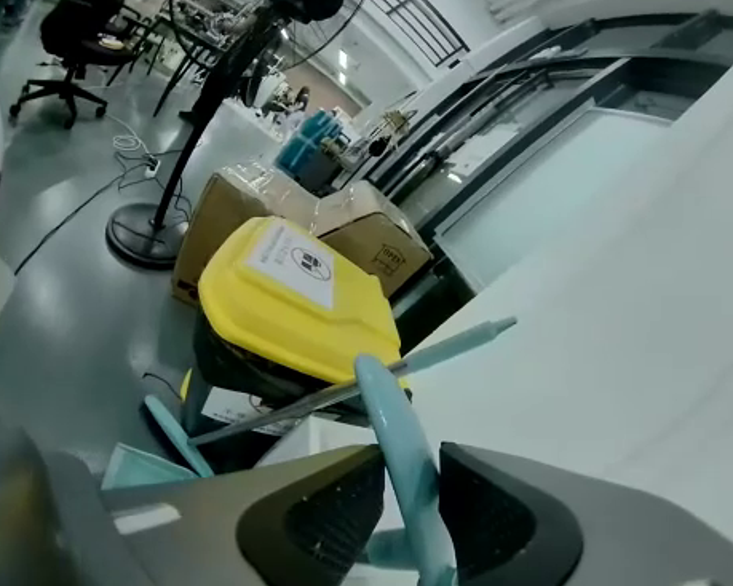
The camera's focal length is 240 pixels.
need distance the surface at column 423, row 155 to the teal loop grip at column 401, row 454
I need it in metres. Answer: Around 2.28 m.
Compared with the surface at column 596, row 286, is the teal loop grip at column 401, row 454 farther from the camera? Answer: no
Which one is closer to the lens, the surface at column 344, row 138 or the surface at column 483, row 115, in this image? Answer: The surface at column 483, row 115 is closest.
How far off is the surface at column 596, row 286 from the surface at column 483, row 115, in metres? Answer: Looks like 2.01 m.
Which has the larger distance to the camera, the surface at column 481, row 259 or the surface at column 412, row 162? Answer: The more distant is the surface at column 412, row 162.
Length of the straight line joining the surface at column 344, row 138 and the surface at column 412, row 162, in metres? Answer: 1.39 m or so.
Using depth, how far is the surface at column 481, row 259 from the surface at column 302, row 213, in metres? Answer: The distance is about 0.74 m.
